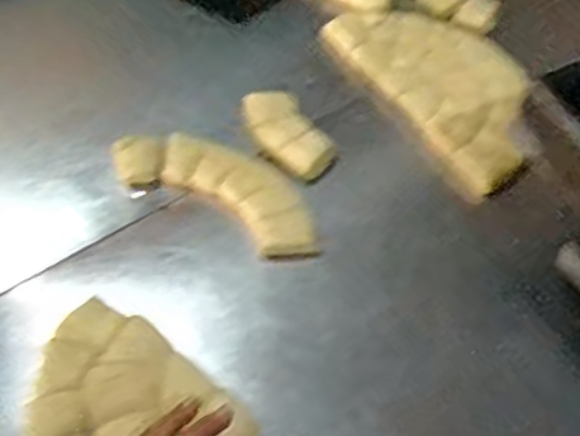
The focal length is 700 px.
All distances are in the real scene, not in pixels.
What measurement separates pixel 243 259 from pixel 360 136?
0.725ft

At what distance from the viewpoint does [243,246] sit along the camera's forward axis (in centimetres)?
70.5

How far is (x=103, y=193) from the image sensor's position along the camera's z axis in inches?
29.58

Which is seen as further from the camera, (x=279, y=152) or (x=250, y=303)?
(x=279, y=152)

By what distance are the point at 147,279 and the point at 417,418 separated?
0.932ft

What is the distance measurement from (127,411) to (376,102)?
0.462 m

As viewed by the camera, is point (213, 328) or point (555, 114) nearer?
point (555, 114)

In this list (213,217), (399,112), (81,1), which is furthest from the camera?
(81,1)

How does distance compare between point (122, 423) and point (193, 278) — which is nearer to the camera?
point (122, 423)

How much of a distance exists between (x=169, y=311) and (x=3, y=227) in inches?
8.10

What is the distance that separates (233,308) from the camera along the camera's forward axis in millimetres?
674

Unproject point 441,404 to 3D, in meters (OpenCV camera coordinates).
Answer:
(0.130, 0.160, 0.605)

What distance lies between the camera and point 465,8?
940mm

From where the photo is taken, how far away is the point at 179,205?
0.742m

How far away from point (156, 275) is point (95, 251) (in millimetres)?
72

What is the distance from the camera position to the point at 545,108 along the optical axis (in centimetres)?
55.9

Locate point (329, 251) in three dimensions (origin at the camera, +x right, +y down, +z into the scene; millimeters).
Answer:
(40, 34, 707)

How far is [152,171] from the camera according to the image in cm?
75.9

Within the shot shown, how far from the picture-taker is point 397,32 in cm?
89.7

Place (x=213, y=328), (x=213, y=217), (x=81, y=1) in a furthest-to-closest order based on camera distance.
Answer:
(x=81, y=1)
(x=213, y=217)
(x=213, y=328)

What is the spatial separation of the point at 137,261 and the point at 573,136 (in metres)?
0.416

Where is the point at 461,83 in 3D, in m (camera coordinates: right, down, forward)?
(0.205, -0.161, 0.838)

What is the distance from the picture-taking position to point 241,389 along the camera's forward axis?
0.624 meters
